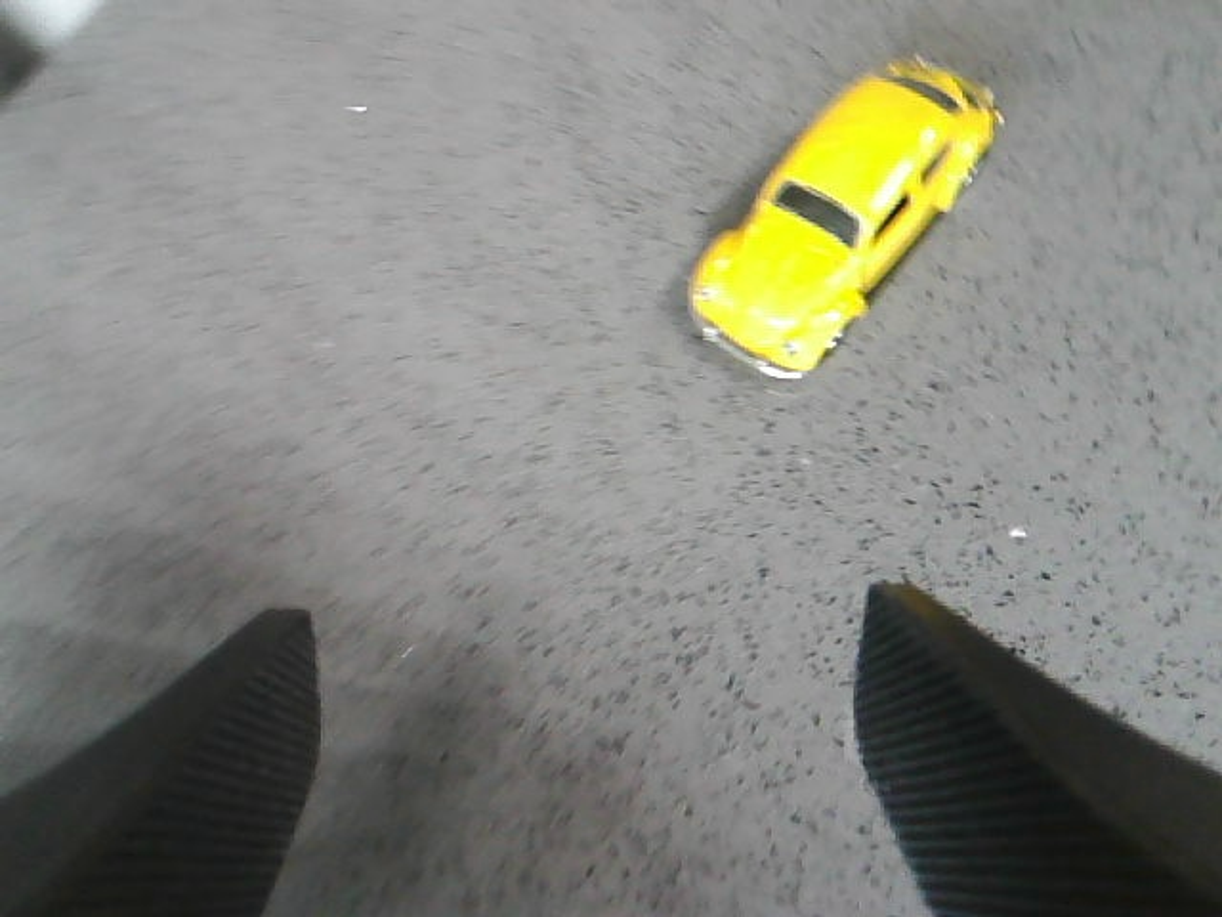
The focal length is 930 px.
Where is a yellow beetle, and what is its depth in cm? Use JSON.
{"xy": [884, 161], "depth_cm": 27.3}
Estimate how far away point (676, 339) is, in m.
0.314
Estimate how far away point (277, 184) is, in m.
0.369
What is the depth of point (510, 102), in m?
0.365
